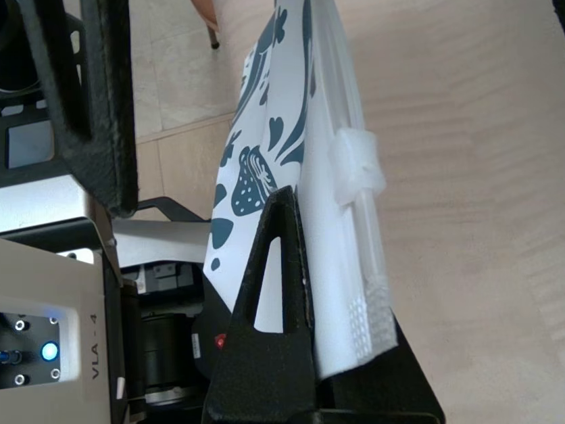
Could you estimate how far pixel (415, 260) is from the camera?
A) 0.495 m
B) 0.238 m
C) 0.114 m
B
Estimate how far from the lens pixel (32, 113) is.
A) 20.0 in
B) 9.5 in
A
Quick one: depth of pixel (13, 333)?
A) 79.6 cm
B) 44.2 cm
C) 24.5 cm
B
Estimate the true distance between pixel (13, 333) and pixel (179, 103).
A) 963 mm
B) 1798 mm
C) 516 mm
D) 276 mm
A
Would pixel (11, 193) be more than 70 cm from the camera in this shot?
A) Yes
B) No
B
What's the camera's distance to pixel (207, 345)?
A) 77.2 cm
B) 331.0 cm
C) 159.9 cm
A
